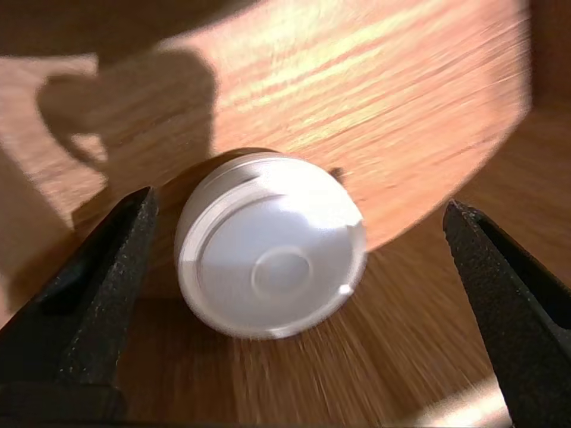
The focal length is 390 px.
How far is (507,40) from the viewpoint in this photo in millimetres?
199

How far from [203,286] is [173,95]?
85 millimetres

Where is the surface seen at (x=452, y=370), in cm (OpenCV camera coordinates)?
(7.1, 6.7, 16.6)

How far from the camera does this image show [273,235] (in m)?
0.150

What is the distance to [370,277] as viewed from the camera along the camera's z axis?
0.219 meters

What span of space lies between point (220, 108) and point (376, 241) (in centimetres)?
12.1

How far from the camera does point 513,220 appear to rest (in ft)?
0.647

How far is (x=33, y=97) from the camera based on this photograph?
155mm

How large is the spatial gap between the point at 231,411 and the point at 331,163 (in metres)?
0.129

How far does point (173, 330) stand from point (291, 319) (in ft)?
0.233

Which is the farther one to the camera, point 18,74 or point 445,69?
point 445,69

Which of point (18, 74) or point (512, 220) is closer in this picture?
point (18, 74)

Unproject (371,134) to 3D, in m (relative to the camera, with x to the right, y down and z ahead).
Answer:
(0.044, -0.042, 0.204)

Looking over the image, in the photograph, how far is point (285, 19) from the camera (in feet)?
0.539

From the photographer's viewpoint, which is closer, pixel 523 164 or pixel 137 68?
pixel 137 68

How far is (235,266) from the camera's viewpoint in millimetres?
152

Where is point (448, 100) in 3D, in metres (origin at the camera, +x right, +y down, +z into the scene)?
(0.085, -0.060, 0.206)

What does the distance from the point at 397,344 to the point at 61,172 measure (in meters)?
0.175

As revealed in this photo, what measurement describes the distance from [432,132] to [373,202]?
49 millimetres

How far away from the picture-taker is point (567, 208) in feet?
0.596

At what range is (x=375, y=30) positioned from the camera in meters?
0.180
